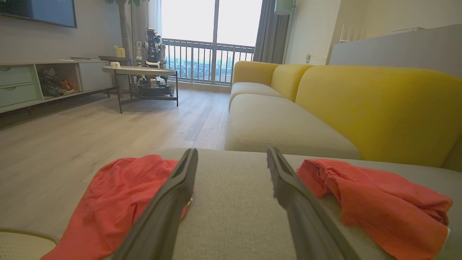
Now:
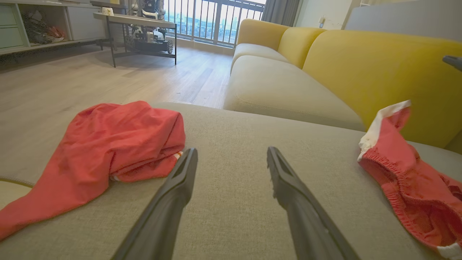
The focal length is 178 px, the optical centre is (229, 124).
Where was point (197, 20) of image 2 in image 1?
[195, 63]
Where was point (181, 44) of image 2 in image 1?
[182, 86]
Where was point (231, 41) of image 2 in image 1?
[228, 79]
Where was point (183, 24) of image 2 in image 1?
[182, 67]
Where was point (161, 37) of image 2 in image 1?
[163, 82]
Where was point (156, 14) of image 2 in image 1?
[158, 63]
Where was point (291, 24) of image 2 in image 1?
[281, 62]
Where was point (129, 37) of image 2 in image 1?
[134, 84]
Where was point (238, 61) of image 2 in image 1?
[235, 100]
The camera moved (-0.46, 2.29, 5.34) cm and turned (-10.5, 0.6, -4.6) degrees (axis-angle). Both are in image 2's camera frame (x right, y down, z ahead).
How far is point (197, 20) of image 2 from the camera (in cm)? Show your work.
Match in image 1: (195, 63)
Lens distortion: small
With the camera's turn undone = (195, 63) rotated by (10.5, -0.6, 4.6) degrees = (197, 21)
Disparity in y = 21 - 20 = 1 px, too small to triangulate
Estimated depth ≈ 307.8 cm
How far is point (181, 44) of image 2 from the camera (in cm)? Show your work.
Match in image 1: (182, 86)
Lens distortion: small
With the camera's turn undone = (182, 86) rotated by (10.5, -0.6, 4.6) degrees = (182, 46)
Disparity in y = 46 - 44 = 2 px, too small to triangulate
Estimated depth ≈ 320.0 cm
